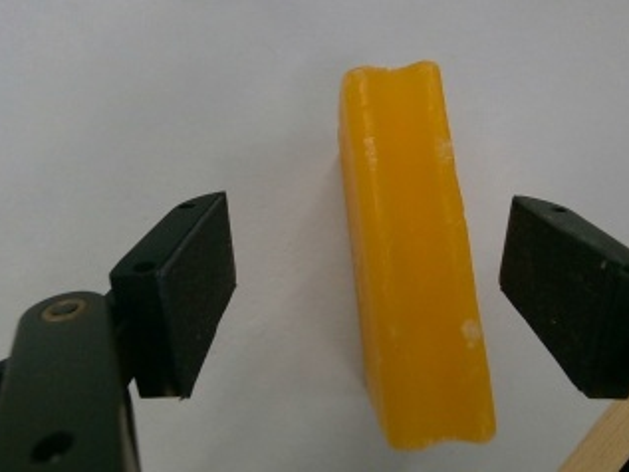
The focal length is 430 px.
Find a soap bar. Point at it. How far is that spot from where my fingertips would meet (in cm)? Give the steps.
Where the fingertips would meet: at (358, 215), depth ≈ 10.8 cm
Soap bar: at (413, 264), depth ≈ 11.7 cm
Ahead = object depth - fingertip depth = 11.7 - 10.8 = 0.9 cm
Right of the fingertips ≈ 1.5 cm
Down from the fingertips ≈ 1.3 cm
Straight-line distance = √(ahead² + right² + down²) = √(0.9² + 1.5² + 1.3²) = 2.2 cm
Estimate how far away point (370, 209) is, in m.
0.120
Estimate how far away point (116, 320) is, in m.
0.074
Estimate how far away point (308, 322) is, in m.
0.178
